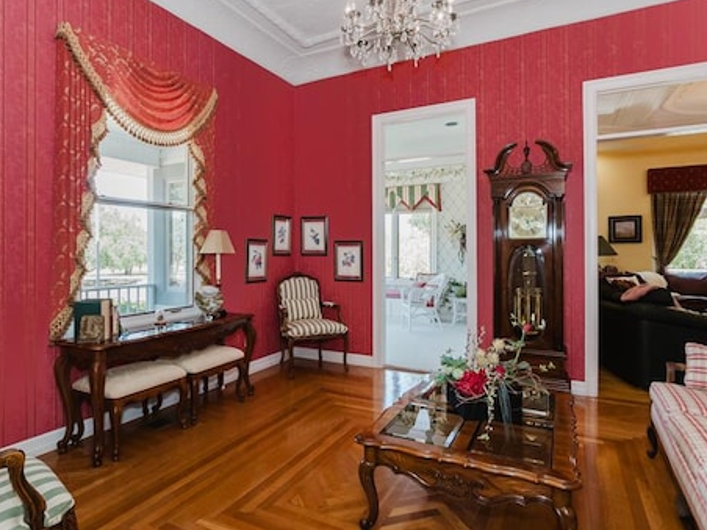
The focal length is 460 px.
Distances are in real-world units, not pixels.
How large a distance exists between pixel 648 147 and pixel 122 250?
8.99 metres

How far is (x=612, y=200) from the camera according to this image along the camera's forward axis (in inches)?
358

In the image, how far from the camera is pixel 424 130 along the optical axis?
7745 millimetres

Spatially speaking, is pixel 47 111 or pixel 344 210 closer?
pixel 47 111

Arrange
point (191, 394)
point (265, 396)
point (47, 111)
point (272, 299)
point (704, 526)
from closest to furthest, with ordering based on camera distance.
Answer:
1. point (704, 526)
2. point (47, 111)
3. point (191, 394)
4. point (265, 396)
5. point (272, 299)

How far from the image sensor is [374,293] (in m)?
5.61

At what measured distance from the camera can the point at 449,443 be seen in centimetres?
236

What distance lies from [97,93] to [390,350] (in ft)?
15.5

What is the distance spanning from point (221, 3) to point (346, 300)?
3537mm

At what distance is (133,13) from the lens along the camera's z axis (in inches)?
144

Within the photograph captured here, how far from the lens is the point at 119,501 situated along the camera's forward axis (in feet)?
8.51

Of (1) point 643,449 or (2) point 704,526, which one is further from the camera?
(1) point 643,449

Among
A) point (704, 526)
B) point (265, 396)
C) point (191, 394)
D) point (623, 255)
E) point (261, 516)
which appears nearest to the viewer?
point (704, 526)

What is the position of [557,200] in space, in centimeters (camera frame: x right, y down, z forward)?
(187, -60, 442)

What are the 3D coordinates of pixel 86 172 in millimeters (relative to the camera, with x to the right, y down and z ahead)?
(-2028, -701, 3346)

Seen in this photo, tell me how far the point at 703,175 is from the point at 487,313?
614 cm

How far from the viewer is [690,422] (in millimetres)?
2613

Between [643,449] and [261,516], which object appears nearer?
[261,516]

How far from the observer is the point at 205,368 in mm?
3803

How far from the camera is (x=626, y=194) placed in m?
9.03

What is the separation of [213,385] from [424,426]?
9.05 feet

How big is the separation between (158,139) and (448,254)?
23.7ft

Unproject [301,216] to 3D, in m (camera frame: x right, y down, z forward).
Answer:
(-0.69, -0.63, 5.94)
